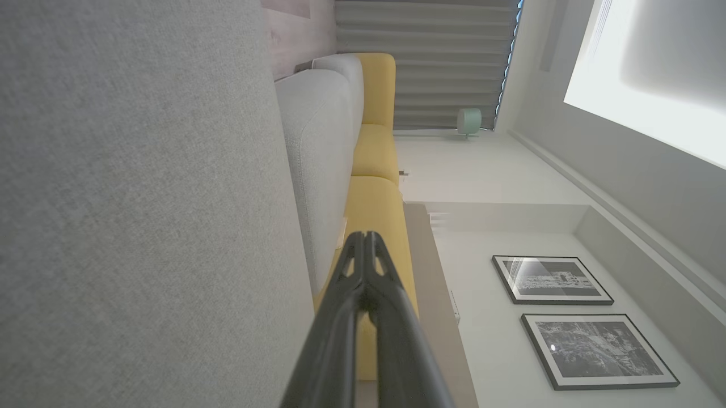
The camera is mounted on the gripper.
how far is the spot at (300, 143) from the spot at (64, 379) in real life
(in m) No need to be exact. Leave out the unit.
0.6
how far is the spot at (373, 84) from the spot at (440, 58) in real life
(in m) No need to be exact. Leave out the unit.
1.2
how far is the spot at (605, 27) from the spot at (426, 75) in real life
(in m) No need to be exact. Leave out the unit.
1.8
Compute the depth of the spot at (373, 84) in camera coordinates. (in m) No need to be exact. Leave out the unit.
2.7
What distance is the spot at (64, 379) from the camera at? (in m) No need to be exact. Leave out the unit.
0.1
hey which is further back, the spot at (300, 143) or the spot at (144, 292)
spot at (300, 143)
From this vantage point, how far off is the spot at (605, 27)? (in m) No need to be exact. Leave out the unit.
2.3
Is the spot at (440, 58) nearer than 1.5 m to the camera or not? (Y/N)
N
